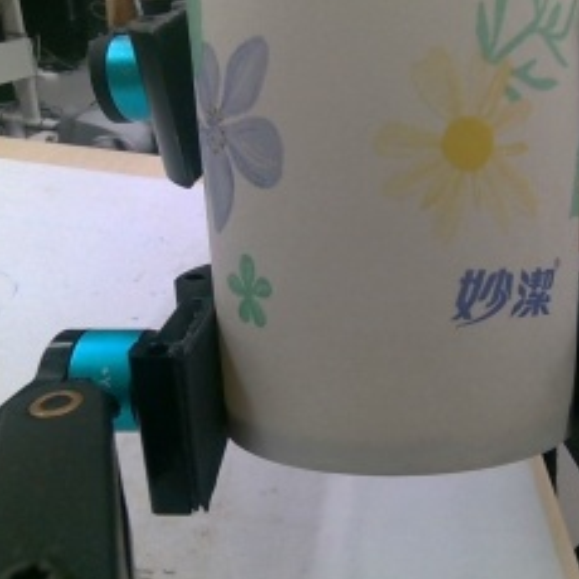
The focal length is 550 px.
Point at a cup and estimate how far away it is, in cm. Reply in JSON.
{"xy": [383, 247], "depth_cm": 7.2}
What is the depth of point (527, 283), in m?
0.077
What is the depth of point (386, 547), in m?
0.222
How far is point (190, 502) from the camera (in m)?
0.080
